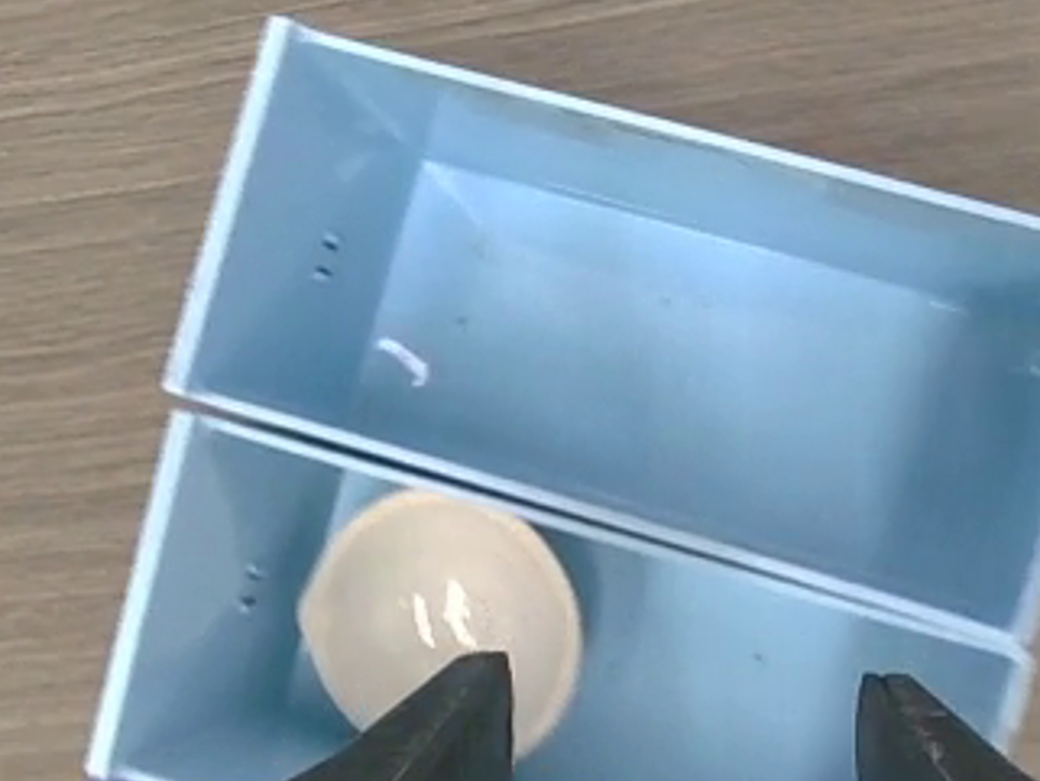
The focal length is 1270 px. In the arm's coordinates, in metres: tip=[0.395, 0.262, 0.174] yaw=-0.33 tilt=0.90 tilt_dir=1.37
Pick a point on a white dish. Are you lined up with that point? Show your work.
White dish: pixel (432, 575)
Going straight down, the gripper lands at: (796, 641)
Gap right in the image ≈ -0.079 m
Gap up in the image ≈ 0.015 m
Image right, in the arm's axes = (cos(yaw), sin(yaw)) = (cos(-0.33), sin(-0.33)) = (0.946, -0.324)
Image up, in the arm's axes = (-sin(yaw), cos(yaw)) = (0.324, 0.946)
Move = gap right × image right + gap up × image up = -0.079 × (0.946, -0.324) + 0.015 × (0.324, 0.946) = (-0.070, 0.040) m
Goal = tip + move = (0.395, 0.262) + (-0.070, 0.040) = (0.325, 0.302) m
Distance to move = √((-0.070)² + 0.040²) = 0.081 m
Lined up (within 0.02 m)? 0.081 ≥ 0.02, so no
